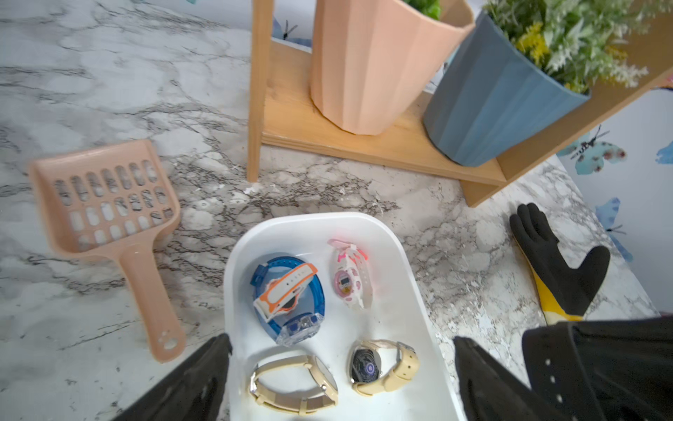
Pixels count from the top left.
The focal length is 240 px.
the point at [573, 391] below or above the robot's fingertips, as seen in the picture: below
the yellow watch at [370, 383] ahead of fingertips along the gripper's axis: 5.6 cm
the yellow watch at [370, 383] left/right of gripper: right
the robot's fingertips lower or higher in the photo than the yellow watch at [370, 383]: higher
